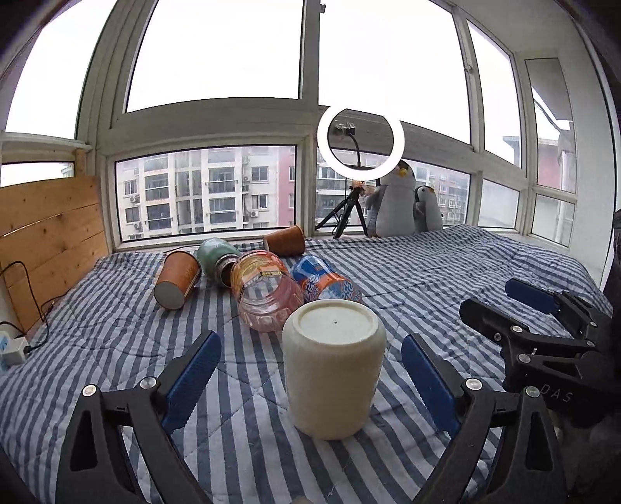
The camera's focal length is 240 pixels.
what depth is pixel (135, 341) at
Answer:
About 23.7 cm.
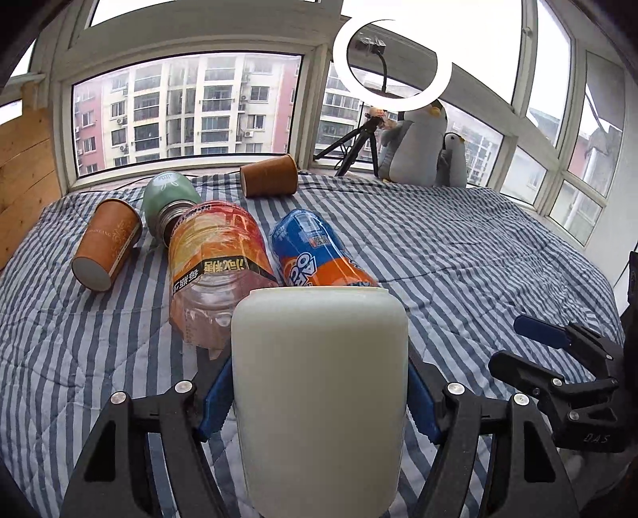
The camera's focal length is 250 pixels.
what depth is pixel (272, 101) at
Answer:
About 50.7 cm.
